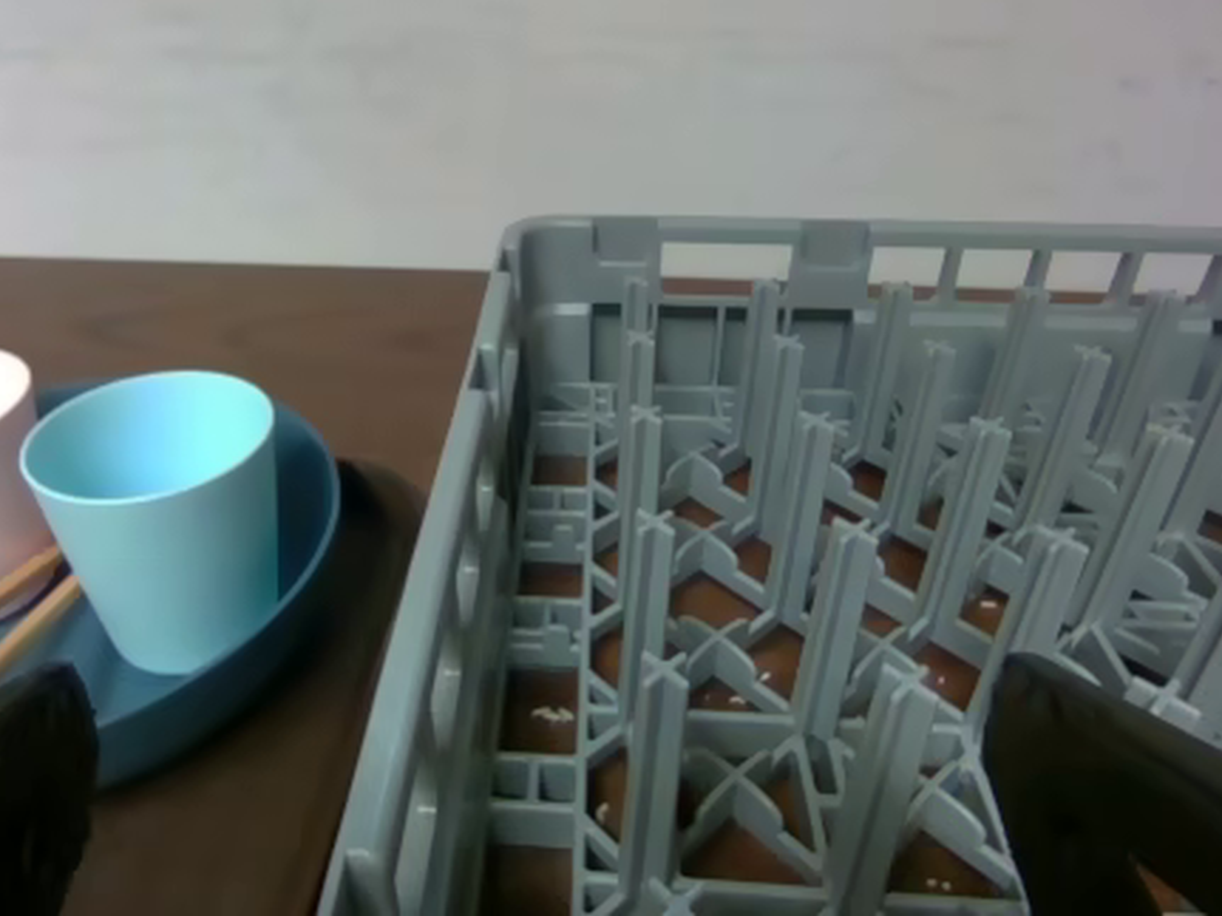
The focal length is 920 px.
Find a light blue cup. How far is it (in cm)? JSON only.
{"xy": [146, 460], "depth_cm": 31.6}
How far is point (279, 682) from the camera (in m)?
0.315
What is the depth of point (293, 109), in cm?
57.9
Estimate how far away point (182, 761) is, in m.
0.288
